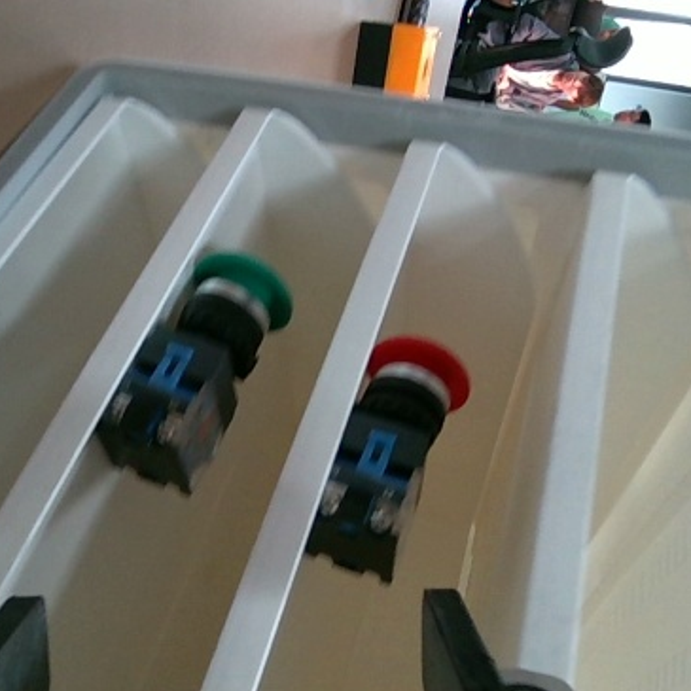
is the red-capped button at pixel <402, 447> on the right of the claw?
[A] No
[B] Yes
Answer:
B
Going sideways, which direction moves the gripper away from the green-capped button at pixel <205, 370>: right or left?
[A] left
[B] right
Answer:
B
